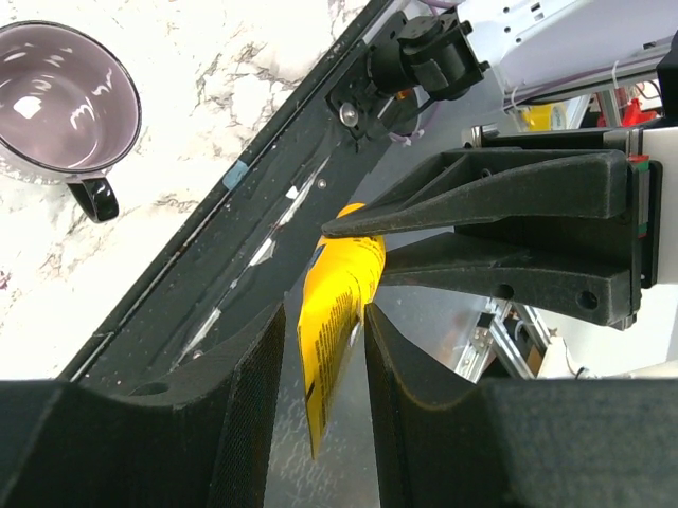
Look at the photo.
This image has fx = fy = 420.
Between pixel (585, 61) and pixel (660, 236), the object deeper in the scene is pixel (585, 61).
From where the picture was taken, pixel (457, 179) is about 203 mm away.
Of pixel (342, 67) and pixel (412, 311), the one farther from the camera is pixel (412, 311).
